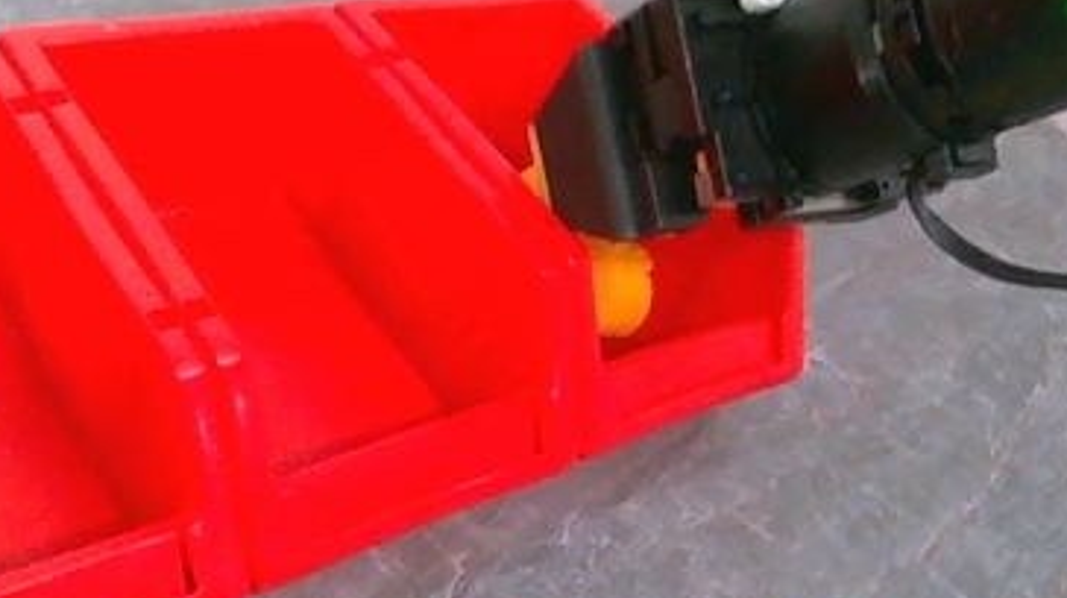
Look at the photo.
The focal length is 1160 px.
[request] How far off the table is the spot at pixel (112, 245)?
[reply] 8.1 cm
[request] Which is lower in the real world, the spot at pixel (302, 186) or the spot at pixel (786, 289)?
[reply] the spot at pixel (302, 186)
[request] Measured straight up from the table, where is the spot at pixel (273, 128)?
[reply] 3.7 cm
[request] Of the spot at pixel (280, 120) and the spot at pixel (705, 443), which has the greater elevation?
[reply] the spot at pixel (280, 120)
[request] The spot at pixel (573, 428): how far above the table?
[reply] 4.0 cm
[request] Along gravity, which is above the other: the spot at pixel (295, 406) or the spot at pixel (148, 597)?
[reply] the spot at pixel (148, 597)
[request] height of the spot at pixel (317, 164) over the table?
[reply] 3.5 cm
